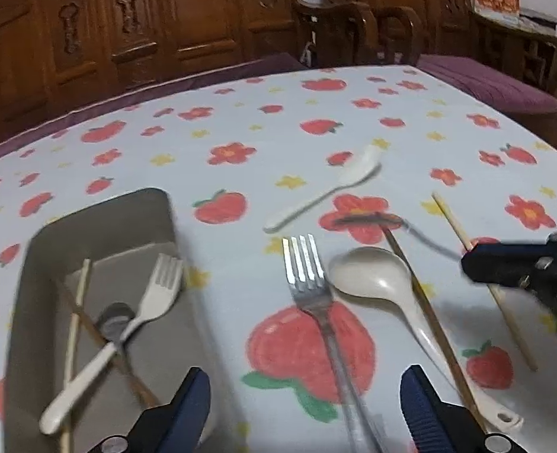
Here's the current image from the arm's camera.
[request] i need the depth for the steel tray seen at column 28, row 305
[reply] 20.6 cm
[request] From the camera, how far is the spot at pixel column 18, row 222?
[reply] 37.0 cm
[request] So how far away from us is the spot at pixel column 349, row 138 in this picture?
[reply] 43.1 cm
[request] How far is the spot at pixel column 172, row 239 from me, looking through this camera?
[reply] 29.9 cm
